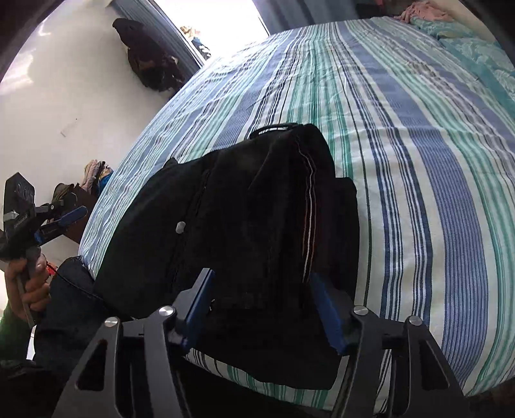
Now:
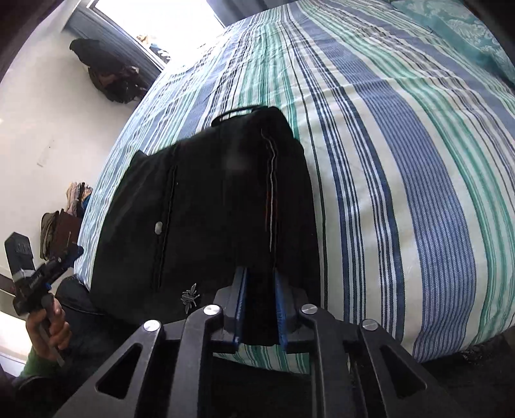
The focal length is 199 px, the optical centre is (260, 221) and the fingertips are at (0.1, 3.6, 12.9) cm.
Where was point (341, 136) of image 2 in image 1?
[394, 185]
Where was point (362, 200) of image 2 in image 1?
[407, 258]
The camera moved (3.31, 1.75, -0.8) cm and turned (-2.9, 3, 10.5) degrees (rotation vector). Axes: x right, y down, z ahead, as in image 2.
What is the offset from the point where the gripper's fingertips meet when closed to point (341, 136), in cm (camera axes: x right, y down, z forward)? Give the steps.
Match in image 1: (394, 185)
Lens distortion: too large to triangulate
Estimated depth ≈ 16.9 cm
Right of the camera ≈ 7.9 cm
Down from the camera ≈ -8.2 cm
Offset = (right, down, depth) − fingertips = (7.9, -8.2, 16.9) − (0.1, 3.6, 12.9) = (7.8, -11.8, 4.0) cm
Between the fingers? no
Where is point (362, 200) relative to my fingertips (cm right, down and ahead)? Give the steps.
Match in image 1: (407, 258)
Lens distortion: too large to triangulate
Estimated depth ≈ 13.8 cm
Right of the camera ≈ 7.9 cm
Down from the camera ≈ -1.6 cm
Offset = (right, down, depth) − fingertips = (7.9, -1.6, 13.8) − (0.1, 3.6, 12.9) = (7.8, -5.2, 0.9) cm
Between the fingers? no
